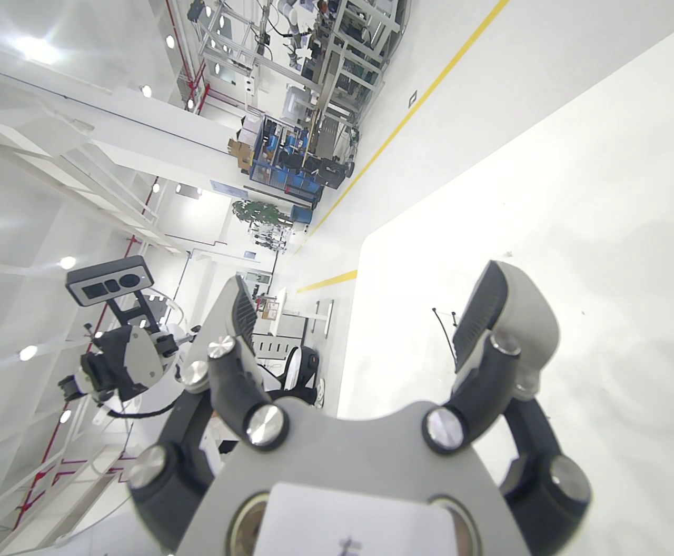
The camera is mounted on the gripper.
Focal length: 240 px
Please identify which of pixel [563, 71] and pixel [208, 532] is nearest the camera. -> The closer one is pixel [208, 532].
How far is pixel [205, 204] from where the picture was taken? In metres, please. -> 6.53 metres from the camera.
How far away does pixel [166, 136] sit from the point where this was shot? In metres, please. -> I'd estimate 4.59 metres.
